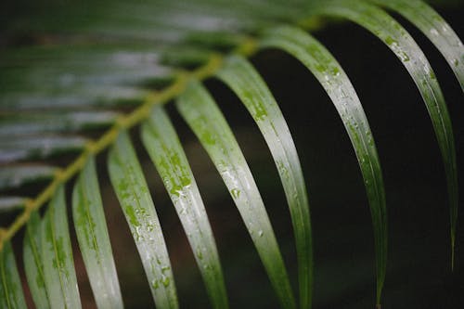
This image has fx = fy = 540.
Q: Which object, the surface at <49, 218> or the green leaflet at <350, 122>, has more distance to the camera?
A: the surface at <49, 218>
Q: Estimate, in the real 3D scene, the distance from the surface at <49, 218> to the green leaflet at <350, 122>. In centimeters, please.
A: approx. 20.6 cm
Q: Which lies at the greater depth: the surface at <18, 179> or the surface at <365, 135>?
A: the surface at <18, 179>
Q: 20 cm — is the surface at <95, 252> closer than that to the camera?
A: no
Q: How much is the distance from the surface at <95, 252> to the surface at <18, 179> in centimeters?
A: approx. 11.6 cm
